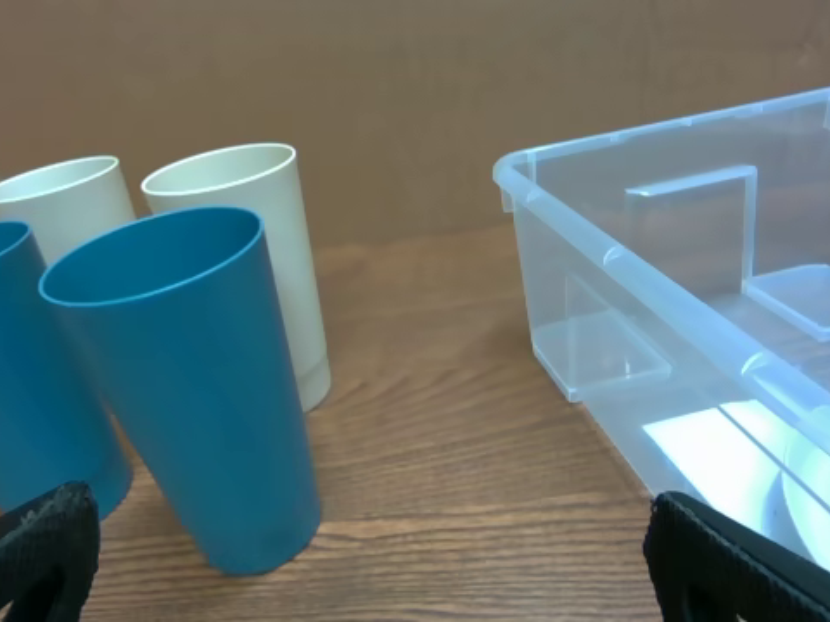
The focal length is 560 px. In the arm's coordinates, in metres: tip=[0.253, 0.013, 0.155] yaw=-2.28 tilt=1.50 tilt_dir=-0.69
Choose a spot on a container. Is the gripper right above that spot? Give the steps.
Container: at (723, 227)
Where the gripper would land: below the image
Gap right in the image ≈ 0.235 m
Gap up in the image ≈ 0.313 m
Image right, in the arm's axes = (cos(yaw), sin(yaw)) = (cos(-2.28), sin(-2.28)) = (-0.651, -0.759)
Image up, in the arm's axes = (-sin(yaw), cos(yaw)) = (0.759, -0.651)
Move = gap right · image right + gap up · image up = 0.235 · (-0.651, -0.759) + 0.313 · (0.759, -0.651) = (0.085, -0.382) m
Target = tip + move = (0.253, 0.013) + (0.085, -0.382) = (0.338, -0.369) m
Length of the move = √(0.085² + (-0.382)²) = 0.391 m
Lined up (within 0.02 m)? 0.391 ≥ 0.02, so no
